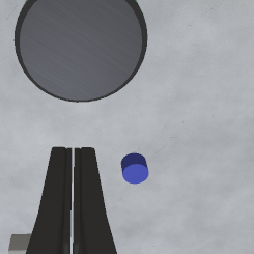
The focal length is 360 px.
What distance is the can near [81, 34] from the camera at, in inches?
8.6 inches
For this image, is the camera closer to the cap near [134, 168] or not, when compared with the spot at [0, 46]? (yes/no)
no
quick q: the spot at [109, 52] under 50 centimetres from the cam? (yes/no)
yes
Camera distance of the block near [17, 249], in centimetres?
34.6 centimetres
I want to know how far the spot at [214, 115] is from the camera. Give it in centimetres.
30.5 centimetres
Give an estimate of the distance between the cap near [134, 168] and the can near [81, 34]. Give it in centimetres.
13.2 centimetres
